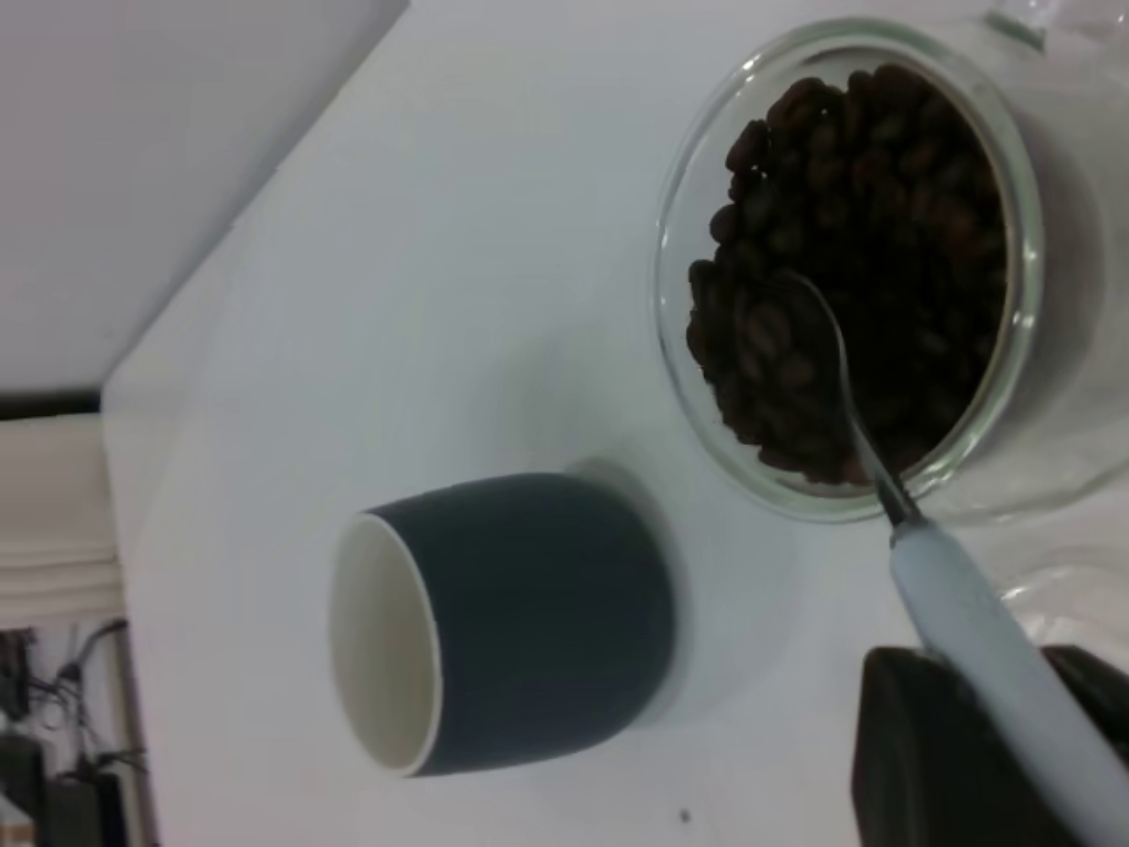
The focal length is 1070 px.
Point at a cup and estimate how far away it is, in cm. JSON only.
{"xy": [503, 609], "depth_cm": 30.4}
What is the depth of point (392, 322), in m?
0.49
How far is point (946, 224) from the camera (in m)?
0.18
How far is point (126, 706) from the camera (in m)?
1.26
